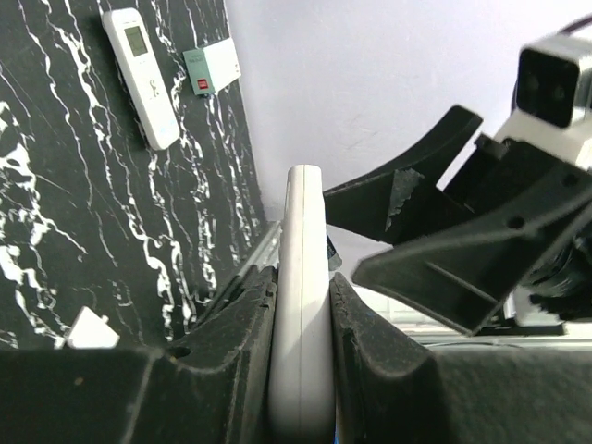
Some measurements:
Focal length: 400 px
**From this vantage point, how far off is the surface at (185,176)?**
Approx. 19.8 in

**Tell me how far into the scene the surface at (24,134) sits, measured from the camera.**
Approx. 11.2 in

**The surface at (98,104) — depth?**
Approx. 14.1 in

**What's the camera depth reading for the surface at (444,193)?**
Approx. 10.0 in

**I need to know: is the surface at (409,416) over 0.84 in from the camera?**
Yes

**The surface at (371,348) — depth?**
Approx. 3.0 in

